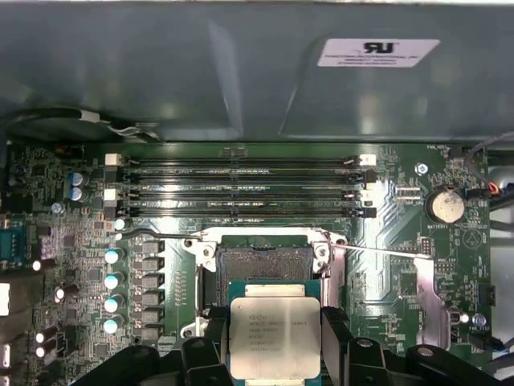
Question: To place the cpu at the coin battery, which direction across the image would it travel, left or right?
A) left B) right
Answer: B)

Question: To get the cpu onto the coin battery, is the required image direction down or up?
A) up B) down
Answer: A)

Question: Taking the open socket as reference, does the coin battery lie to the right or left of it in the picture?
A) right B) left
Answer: A)

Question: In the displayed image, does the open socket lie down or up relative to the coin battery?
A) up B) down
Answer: B)

